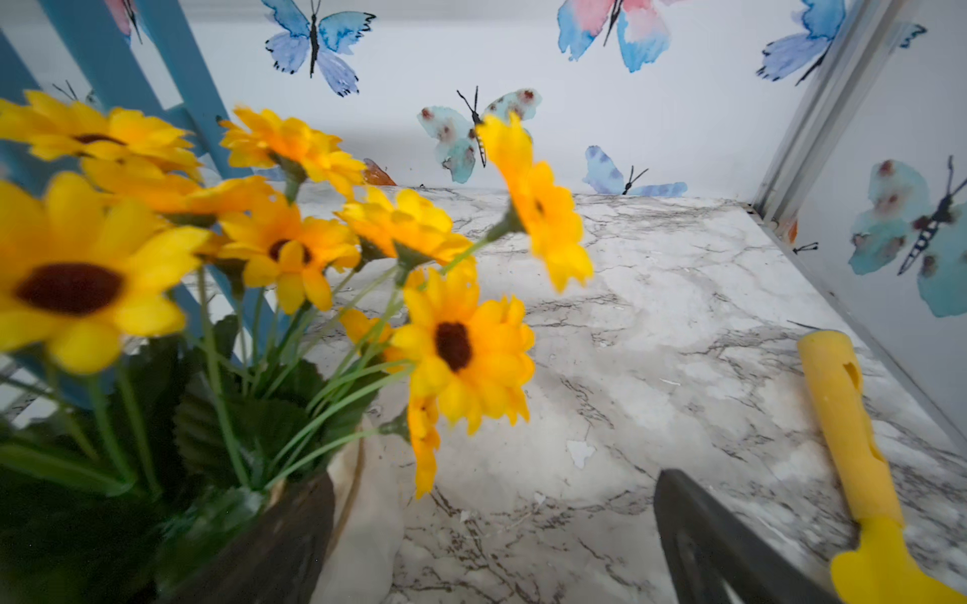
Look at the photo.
TCP centering move for the yellow scoop at pixel 878,575:
right by 167 millimetres / down by 75 millimetres
the yellow scoop at pixel 878,575 forward separation from the fingertips along the tool axis:
19 millimetres
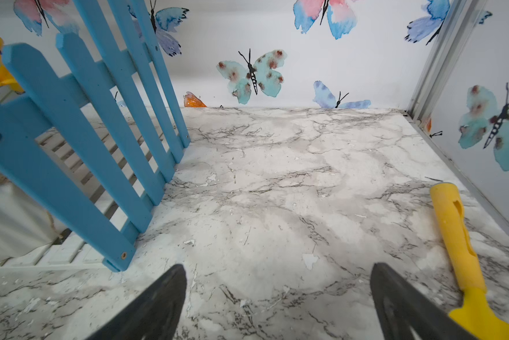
TCP centering move for the yellow scoop at pixel 475,316:
right by 155 millimetres / down by 77 millimetres
the yellow scoop at pixel 475,316 forward separation from the fingertips along the tool axis:
24 millimetres
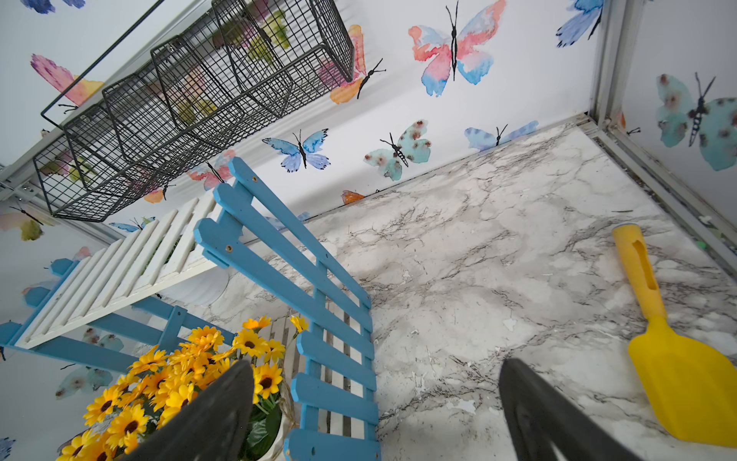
the yellow scoop at pixel 658,356 forward separation from the fingertips along the tool axis:
110 millimetres
